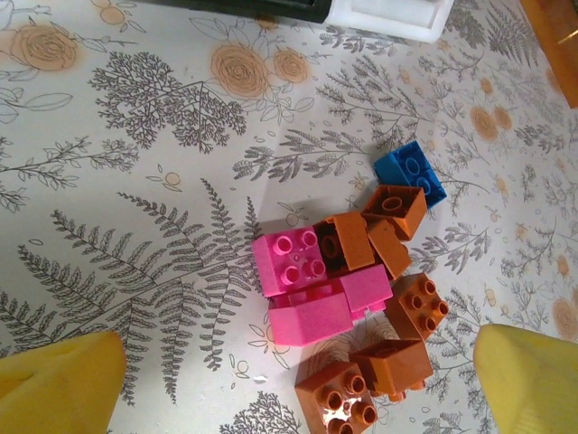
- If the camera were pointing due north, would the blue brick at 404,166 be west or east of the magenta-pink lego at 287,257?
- East.
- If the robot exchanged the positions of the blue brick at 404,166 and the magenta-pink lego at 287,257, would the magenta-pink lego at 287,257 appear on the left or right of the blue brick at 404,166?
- Right.
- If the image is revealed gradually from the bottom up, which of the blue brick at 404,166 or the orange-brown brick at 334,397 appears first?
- The orange-brown brick.
